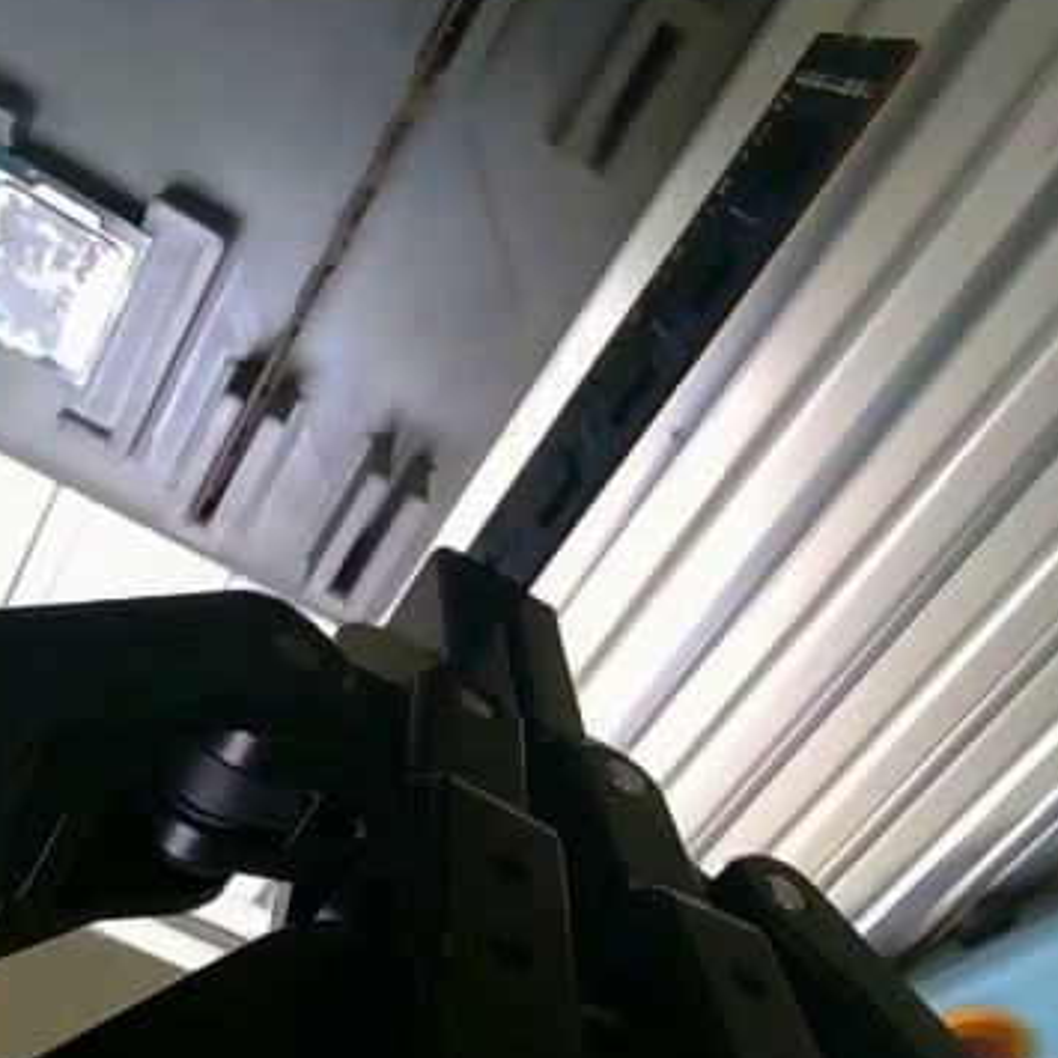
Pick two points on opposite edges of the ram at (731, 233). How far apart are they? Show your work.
Physical span ≈ 7.8 cm
Edges: (495, 565), (869, 41)
Span in the image = √((869 − 495)² + (565 − 41)²) = 644 px
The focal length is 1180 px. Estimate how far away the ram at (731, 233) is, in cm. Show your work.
Distance from the camera = focal length × physical span ÷ span in the image = 1180 × 7.8 ÷ 644 = 14.3 cm
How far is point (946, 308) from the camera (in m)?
0.270
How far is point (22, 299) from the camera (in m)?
0.250
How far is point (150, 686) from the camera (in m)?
0.096
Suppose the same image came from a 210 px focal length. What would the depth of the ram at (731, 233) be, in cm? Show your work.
Distance from the camera = focal length × physical span ÷ span in the image = 210 × 7.8 ÷ 644 = 2.5 cm
